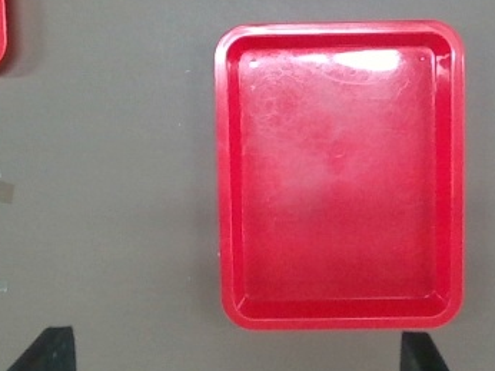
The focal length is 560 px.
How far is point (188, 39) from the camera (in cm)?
61.9
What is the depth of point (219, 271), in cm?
63.7
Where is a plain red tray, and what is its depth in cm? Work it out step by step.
Position in the image: (339, 175)
Edges: (340, 23), (340, 328)
Size in the image = 328 - 23 = 305 px
True size: about 33.1 cm
Depth = focal length * true size / size in the image = 560 * 33.1 / 305 = 60.8 cm
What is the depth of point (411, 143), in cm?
62.0
